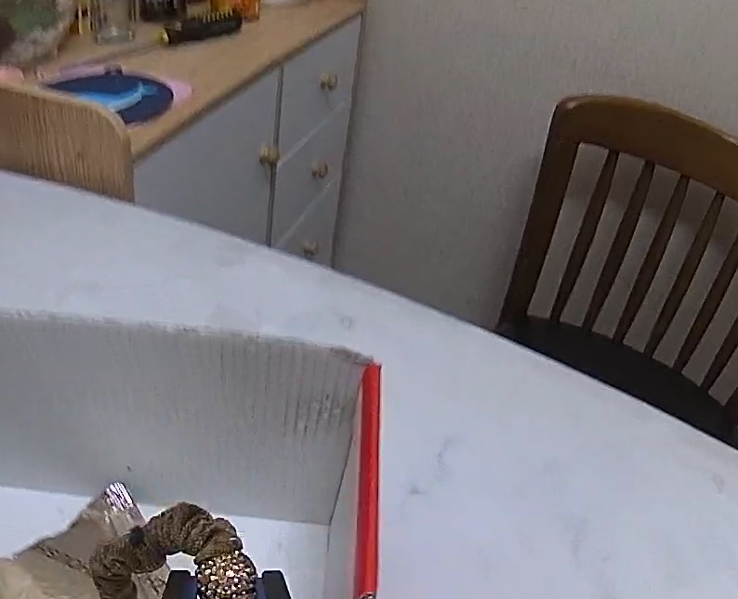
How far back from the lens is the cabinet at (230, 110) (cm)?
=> 66.3
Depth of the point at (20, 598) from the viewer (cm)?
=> 21.3
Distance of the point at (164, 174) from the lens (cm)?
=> 57.4
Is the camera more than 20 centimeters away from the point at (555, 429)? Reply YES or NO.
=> YES
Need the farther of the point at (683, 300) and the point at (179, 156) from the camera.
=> point at (683, 300)
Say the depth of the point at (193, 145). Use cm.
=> 61.1
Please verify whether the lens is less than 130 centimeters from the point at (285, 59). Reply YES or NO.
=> YES
